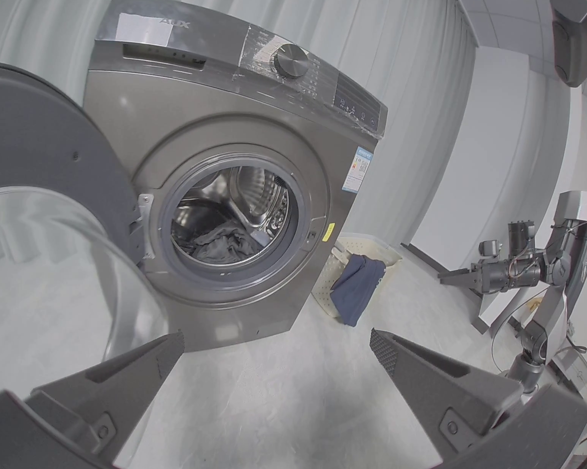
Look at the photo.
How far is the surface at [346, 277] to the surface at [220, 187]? 0.582 m.
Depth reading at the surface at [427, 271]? 2.002 m.
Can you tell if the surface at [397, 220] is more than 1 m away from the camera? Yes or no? Yes.
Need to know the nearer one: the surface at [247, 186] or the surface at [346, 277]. The surface at [247, 186].
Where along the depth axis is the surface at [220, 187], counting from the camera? 0.606 m.
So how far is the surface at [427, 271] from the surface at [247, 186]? 2.234 m.
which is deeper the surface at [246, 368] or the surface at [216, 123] The surface at [246, 368].
